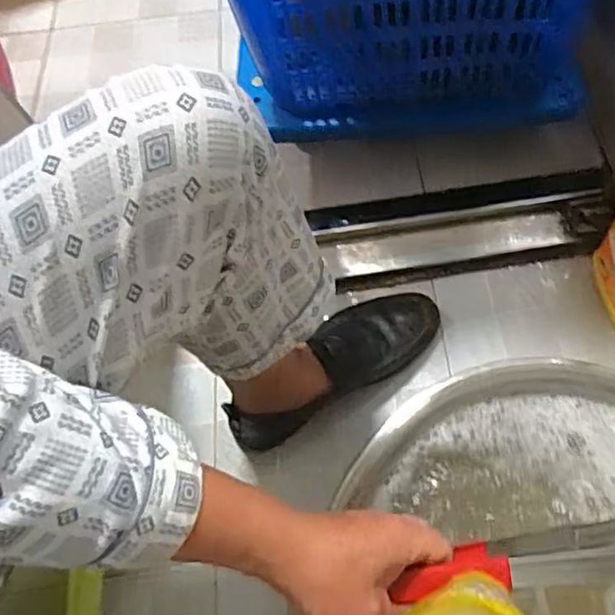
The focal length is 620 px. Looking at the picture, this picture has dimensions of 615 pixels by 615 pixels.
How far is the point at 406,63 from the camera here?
674mm

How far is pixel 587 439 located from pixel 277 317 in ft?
1.109

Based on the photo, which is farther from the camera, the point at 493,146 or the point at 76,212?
the point at 493,146

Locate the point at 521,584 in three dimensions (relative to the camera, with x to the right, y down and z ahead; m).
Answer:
(0.162, 0.196, 0.483)

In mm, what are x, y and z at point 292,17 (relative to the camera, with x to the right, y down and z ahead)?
(-15, -314, 625)

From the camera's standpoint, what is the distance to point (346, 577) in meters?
0.453

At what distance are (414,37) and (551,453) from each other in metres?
0.465

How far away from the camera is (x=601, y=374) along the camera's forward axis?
2.041 feet

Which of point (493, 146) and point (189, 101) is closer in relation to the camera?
point (189, 101)

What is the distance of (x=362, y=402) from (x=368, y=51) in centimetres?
43.0

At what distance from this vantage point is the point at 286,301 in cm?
59.1

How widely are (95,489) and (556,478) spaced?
0.434 metres

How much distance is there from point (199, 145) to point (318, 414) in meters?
0.500

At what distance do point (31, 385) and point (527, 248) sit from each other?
2.061 feet

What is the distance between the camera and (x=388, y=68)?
26.99 inches

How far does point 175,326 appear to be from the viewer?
46.4cm

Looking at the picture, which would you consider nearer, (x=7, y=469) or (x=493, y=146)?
(x=7, y=469)

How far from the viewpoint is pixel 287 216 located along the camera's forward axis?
0.531 meters

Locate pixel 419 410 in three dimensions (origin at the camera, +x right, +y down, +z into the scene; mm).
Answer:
(120, 97, 655)

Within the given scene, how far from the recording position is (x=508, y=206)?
2.669 ft

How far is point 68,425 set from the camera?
0.396 meters
